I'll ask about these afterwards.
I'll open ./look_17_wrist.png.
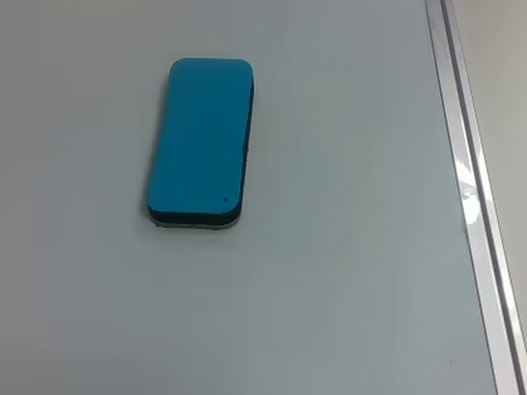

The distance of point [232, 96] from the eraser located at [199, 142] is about 3.8 cm.
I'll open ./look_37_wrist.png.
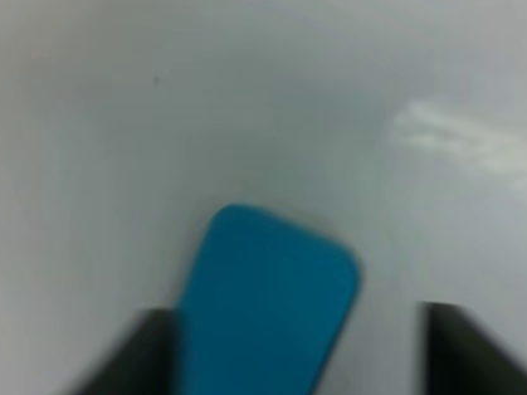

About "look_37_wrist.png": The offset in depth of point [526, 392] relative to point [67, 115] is -16.7 cm.
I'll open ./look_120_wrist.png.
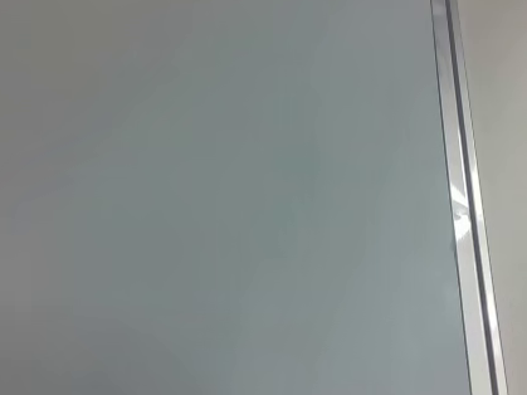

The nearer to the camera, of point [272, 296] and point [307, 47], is point [272, 296].
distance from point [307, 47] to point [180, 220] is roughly 15.2 cm
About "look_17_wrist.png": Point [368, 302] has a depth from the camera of 40.2 cm.
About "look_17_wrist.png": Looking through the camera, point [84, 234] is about 41.9 cm away.
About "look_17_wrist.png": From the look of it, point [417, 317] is 39.8 cm from the camera.
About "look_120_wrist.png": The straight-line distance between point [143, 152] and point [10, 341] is 12.8 cm.
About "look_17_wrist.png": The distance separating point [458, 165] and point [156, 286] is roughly 18.7 cm.
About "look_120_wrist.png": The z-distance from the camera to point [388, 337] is 40.0 cm.
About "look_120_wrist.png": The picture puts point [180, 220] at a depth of 42.6 cm.
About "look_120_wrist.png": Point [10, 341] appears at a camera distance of 38.4 cm.
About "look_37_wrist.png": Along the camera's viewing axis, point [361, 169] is 25.3 cm out.
